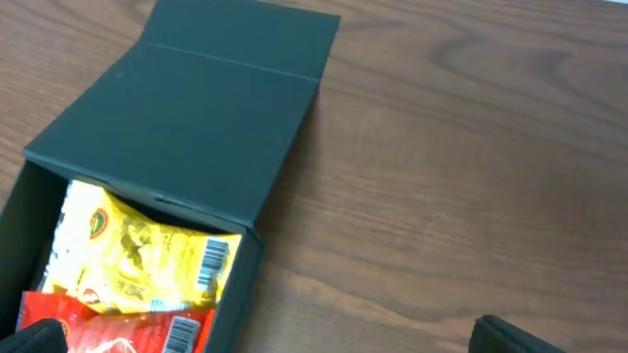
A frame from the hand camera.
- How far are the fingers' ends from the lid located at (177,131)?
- approximately 0.282 metres
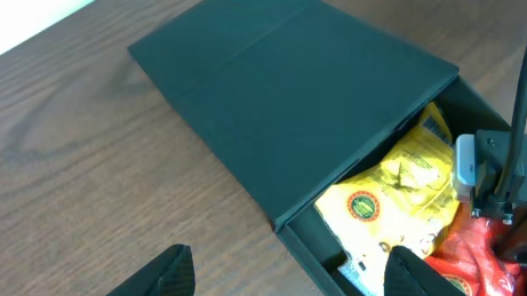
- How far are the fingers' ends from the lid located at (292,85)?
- approximately 0.260 metres
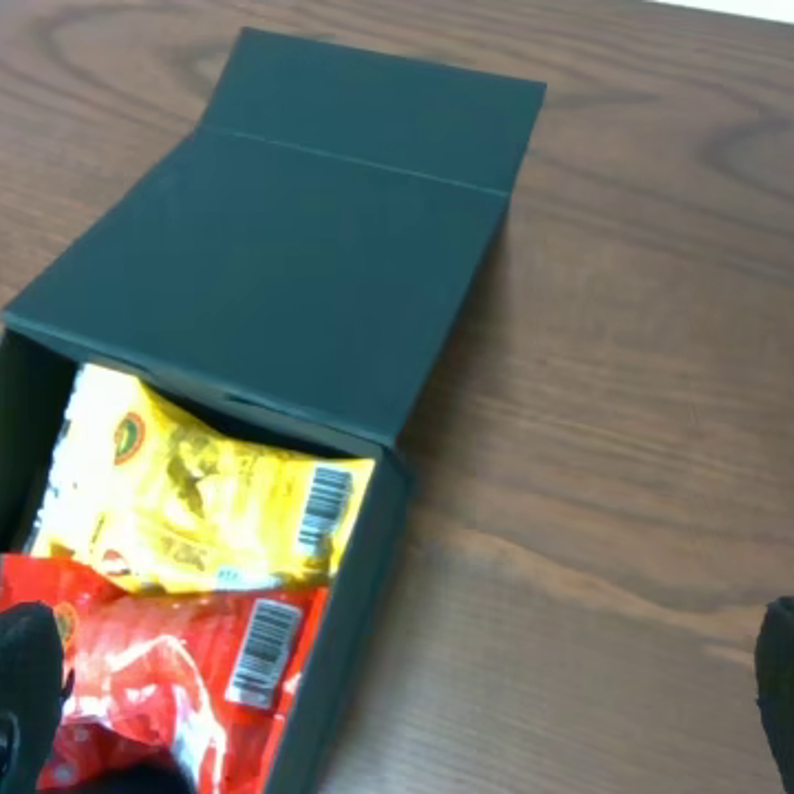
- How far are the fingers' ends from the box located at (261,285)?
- approximately 0.278 metres
